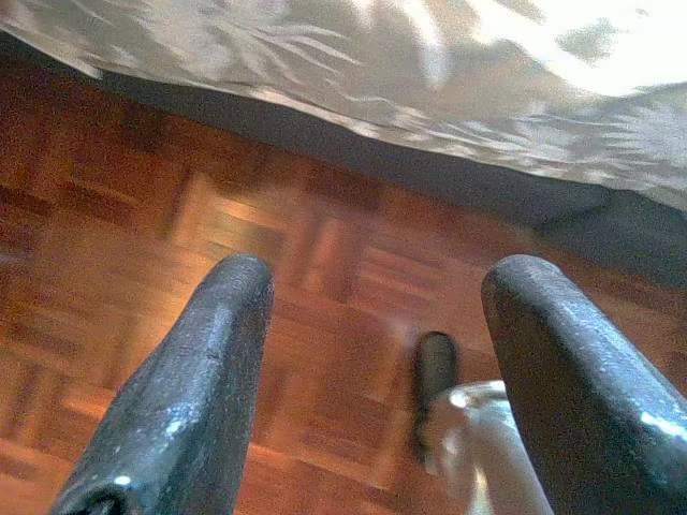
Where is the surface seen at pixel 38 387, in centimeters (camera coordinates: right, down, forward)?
(-51.3, 21.7, 72.0)

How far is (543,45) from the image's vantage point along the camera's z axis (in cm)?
29.9

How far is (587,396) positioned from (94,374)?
81.3cm

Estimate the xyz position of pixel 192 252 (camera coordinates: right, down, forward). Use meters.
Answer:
(-0.252, -0.010, 0.716)

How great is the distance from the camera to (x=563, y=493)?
2.77 inches

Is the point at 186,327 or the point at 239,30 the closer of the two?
the point at 186,327

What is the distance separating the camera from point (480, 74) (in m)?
0.32

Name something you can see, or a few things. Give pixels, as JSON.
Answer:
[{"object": "parquet floor", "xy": [130, 214]}]

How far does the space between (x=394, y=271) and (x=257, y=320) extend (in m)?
0.63

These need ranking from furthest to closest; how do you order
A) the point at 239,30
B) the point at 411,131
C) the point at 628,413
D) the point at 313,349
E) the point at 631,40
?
the point at 313,349 → the point at 411,131 → the point at 239,30 → the point at 631,40 → the point at 628,413

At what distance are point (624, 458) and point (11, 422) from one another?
92.4cm

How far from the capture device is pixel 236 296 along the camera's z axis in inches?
3.10

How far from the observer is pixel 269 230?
71.3 cm

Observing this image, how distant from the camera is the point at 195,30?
0.35 meters

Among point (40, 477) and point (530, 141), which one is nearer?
point (530, 141)

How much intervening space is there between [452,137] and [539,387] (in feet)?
1.14

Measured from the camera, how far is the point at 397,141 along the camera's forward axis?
1.403ft

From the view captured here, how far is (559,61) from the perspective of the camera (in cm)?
30.3
